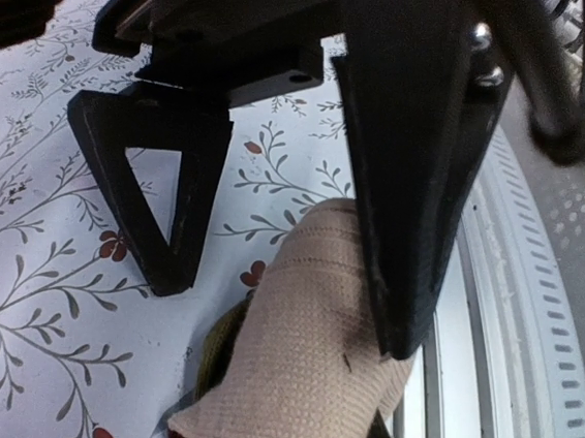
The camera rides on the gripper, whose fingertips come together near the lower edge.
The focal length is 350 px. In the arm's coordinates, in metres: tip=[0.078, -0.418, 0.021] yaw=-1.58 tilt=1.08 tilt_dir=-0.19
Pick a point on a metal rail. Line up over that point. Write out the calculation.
Metal rail: pixel (485, 307)
Spot straight below the gripper: (327, 418)
Gap right in the picture ≈ 0.092 m
Gap up in the picture ≈ 0.057 m
Picture right, in the arm's axes = (cos(yaw), sin(yaw)) = (cos(-1.58), sin(-1.58)) = (-0.009, -1.000)
Picture up, in the arm's axes = (-sin(yaw), cos(yaw)) = (1.000, -0.009)
Move = gap right · picture right + gap up · picture up = 0.092 · (-0.009, -1.000) + 0.057 · (1.000, -0.009) = (0.056, -0.093) m
New position = tip + move = (0.078, -0.418) + (0.056, -0.093) = (0.134, -0.511) m
Length of the move = √(0.056² + (-0.093)²) = 0.109 m
Lined up before the move (within 0.02 m)? 0.109 ≥ 0.02, so no
